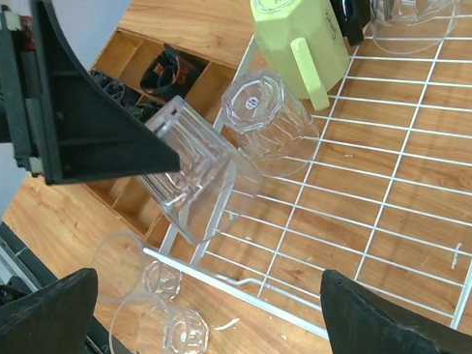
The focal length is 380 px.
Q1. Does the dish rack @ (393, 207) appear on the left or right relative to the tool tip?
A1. right

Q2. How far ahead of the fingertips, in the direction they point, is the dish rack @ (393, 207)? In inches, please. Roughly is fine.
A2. 7

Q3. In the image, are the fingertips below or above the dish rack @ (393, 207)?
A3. below

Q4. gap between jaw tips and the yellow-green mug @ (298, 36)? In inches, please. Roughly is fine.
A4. 12

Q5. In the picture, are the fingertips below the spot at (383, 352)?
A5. no

